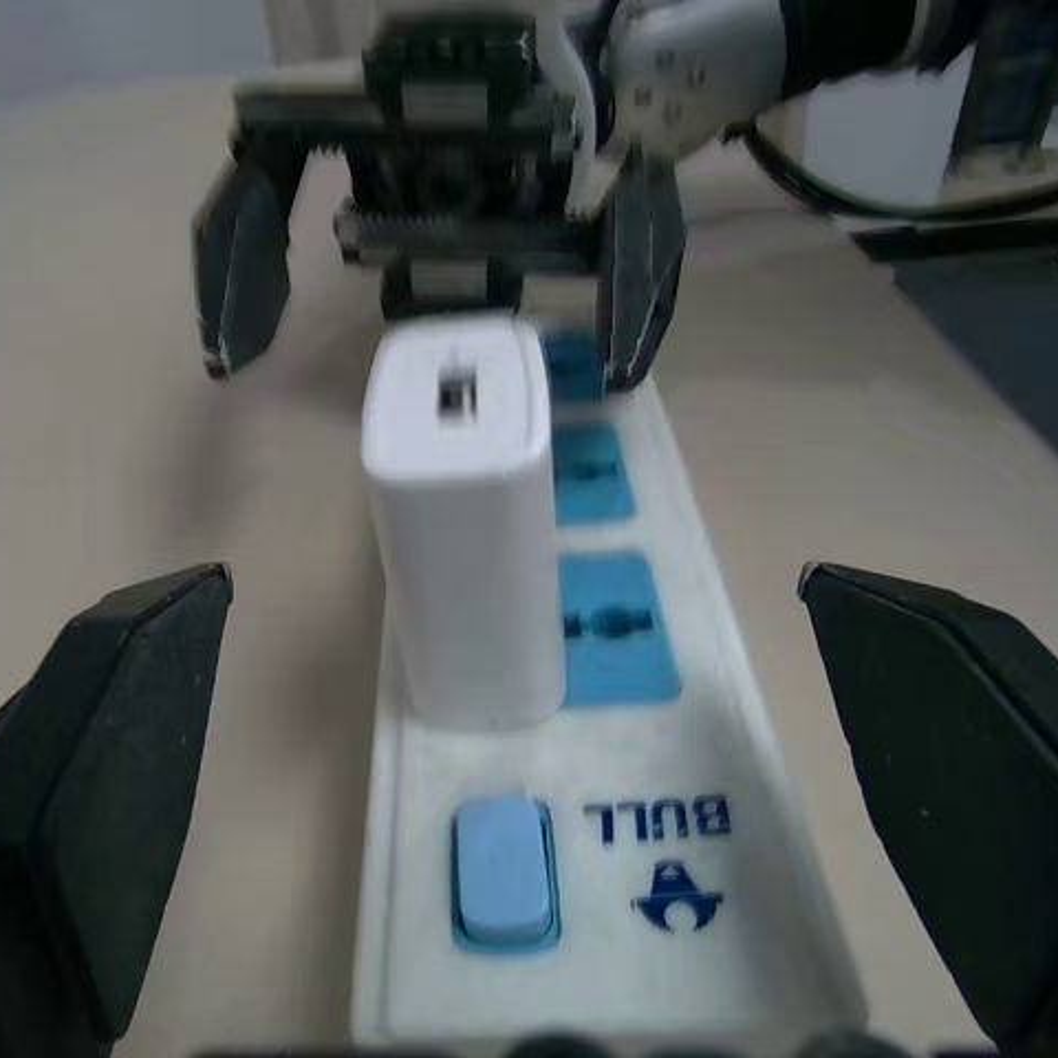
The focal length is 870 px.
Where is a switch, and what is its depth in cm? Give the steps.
Position in the image: (503, 849)
Edge pixels: (504, 796), (504, 951)
Size in the image = 951 - 796 = 155 px
True size ~ 1.9 cm
Distance = focal length * true size / size in the image = 870 * 1.9 / 155 = 10.7 cm
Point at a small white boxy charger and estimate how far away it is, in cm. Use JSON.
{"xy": [459, 472], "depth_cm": 9.8}
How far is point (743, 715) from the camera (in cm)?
11.9
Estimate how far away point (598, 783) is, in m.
0.114
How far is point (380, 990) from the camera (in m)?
0.098
